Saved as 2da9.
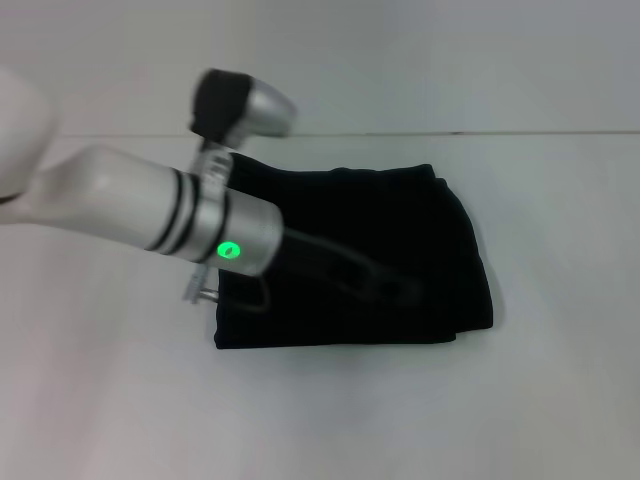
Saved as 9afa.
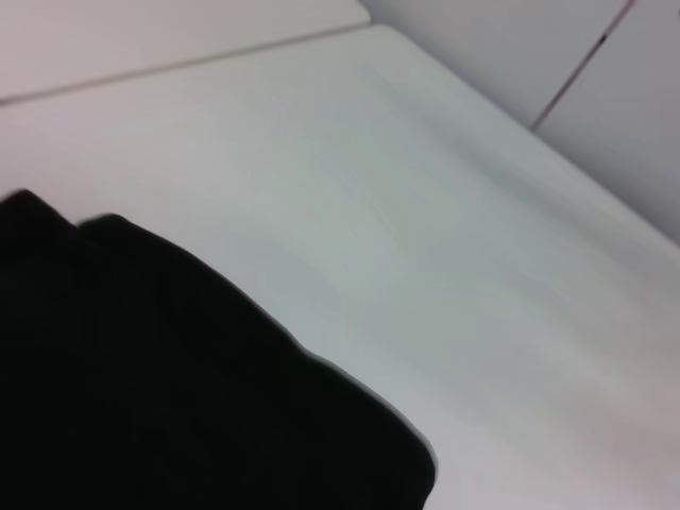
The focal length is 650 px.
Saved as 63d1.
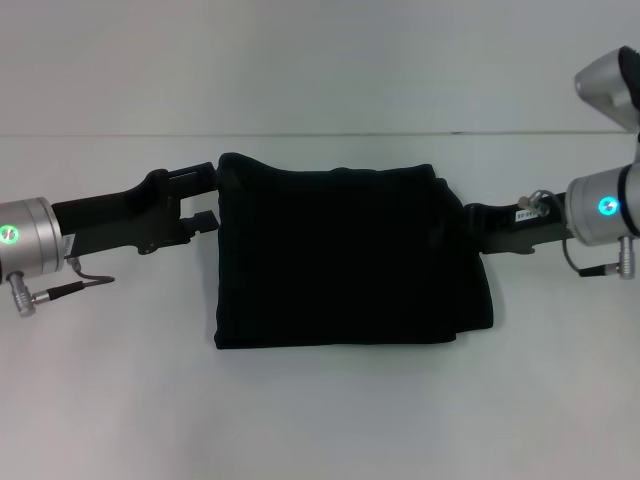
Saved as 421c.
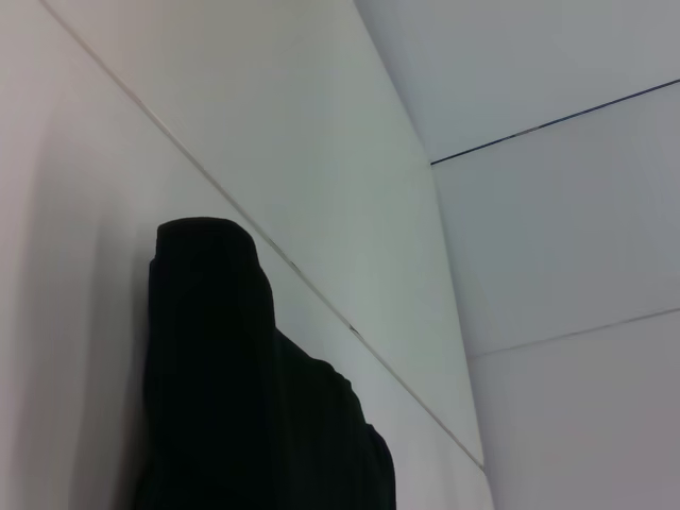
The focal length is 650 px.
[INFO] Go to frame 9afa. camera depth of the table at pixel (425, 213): 0.470 m
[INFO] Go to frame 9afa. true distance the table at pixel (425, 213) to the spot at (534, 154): 0.221 m
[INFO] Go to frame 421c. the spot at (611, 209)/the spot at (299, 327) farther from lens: the spot at (611, 209)
